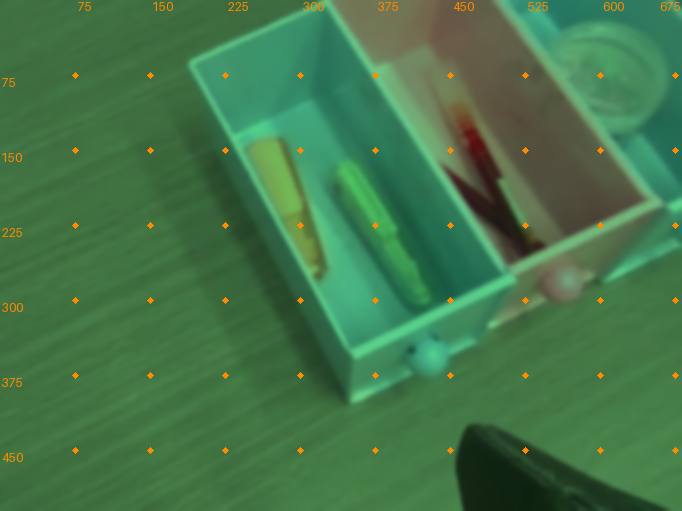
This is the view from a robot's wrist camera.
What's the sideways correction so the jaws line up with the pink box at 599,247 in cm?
16.1 centimetres right
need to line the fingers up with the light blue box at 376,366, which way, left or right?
right
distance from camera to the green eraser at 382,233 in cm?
38.2 centimetres
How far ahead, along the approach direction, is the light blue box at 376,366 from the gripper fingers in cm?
12.6 centimetres
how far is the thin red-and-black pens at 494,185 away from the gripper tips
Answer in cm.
30.0 centimetres
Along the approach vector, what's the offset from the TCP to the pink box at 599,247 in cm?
17.0 centimetres
